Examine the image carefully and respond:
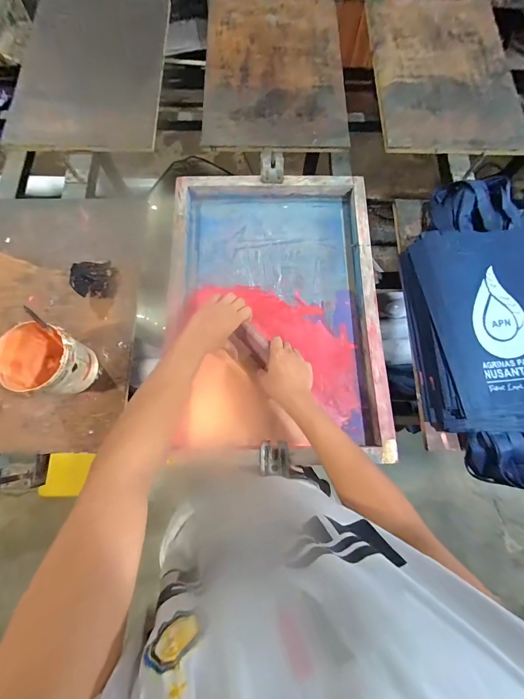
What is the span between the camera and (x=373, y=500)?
1.290ft

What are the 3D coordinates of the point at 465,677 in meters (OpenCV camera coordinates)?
(0.128, 0.205, 0.186)

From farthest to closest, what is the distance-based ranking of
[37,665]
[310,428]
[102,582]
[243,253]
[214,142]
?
1. [214,142]
2. [243,253]
3. [310,428]
4. [102,582]
5. [37,665]

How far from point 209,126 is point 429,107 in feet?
2.06

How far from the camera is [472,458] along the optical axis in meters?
0.59

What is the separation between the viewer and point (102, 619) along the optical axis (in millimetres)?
205

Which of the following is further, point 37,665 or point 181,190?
point 181,190

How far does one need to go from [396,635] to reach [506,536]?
5.819ft

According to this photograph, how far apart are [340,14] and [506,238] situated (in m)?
1.71

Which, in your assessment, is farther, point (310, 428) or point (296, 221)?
point (296, 221)

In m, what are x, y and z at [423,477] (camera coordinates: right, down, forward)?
(0.803, 0.634, 1.480)

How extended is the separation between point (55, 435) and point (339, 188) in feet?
2.79

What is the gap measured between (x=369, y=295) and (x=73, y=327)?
25.82 inches

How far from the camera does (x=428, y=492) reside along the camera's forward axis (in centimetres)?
147.5

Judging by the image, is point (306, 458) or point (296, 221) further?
point (296, 221)

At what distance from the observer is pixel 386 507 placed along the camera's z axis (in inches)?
15.14

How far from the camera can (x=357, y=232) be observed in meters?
0.69

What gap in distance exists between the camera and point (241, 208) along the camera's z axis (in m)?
0.74

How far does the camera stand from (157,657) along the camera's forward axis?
19.0cm

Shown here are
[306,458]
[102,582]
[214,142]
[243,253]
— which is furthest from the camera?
[214,142]

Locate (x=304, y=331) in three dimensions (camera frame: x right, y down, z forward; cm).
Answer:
(9.5, -4.1, 66.5)

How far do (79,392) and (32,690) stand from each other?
523mm

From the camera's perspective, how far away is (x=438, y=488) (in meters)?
1.47
